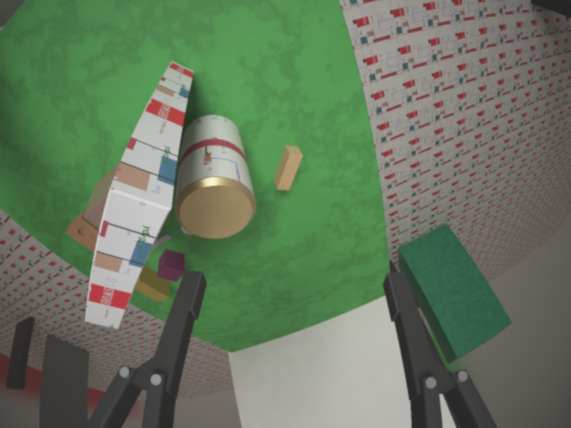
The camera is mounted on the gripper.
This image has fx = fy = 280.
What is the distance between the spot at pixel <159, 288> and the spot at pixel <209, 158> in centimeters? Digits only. 31
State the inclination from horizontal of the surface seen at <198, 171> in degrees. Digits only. 90
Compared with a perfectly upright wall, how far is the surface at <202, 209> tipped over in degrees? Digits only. 90
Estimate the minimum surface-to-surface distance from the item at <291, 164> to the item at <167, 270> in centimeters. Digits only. 19
